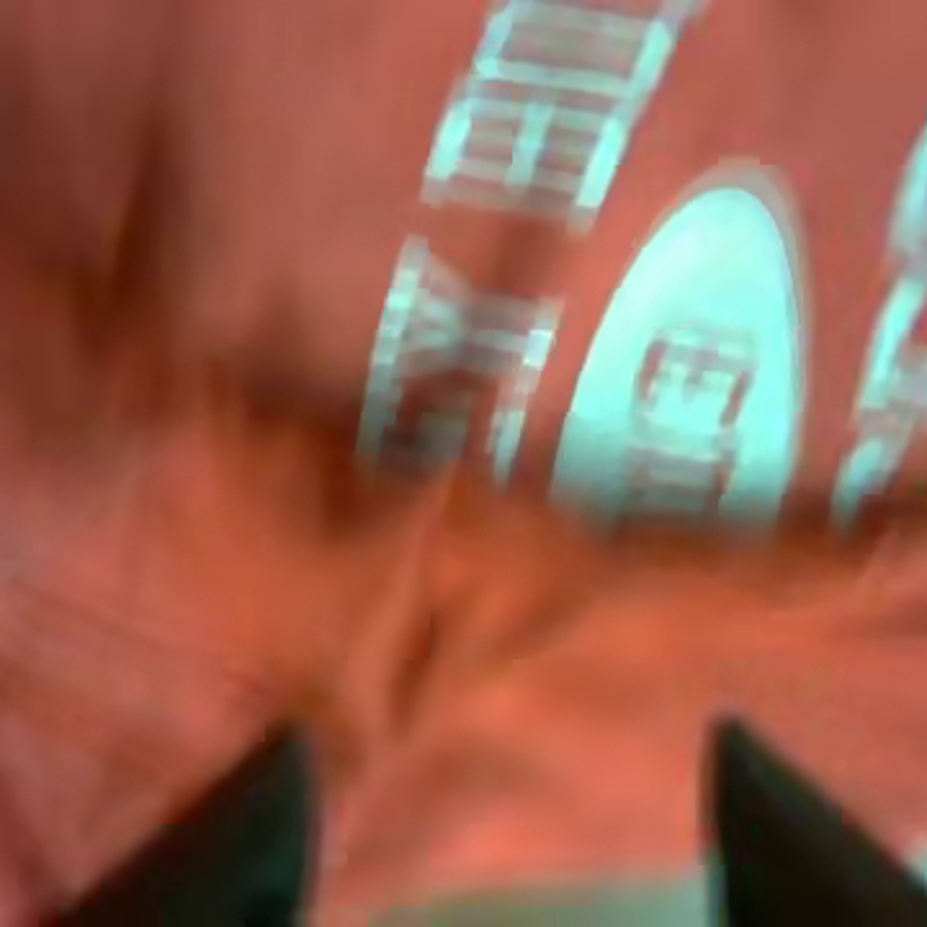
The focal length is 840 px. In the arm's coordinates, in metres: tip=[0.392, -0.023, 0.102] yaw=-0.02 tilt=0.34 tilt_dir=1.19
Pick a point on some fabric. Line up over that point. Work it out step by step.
Fabric: pixel (487, 384)
Going straight down, the gripper lands at: (453, 539)
Gap right in the image ≈ 0.008 m
Gap up in the image ≈ 0.038 m
Image right, in the arm's axes = (cos(yaw), sin(yaw)) = (cos(-0.02), sin(-0.02)) = (1.000, -0.020)
Image up, in the arm's axes = (-sin(yaw), cos(yaw)) = (0.020, 1.000)
Move = gap right × image right + gap up × image up = 0.008 × (1.000, -0.020) + 0.038 × (0.020, 1.000) = (0.009, 0.038) m
Target = tip + move = (0.392, -0.023) + (0.009, 0.038) = (0.401, 0.015) m
Distance to move = √(0.009² + 0.038²) = 0.039 m
Lined up before the move (within 0.02 m)? 0.039 ≥ 0.02, so no
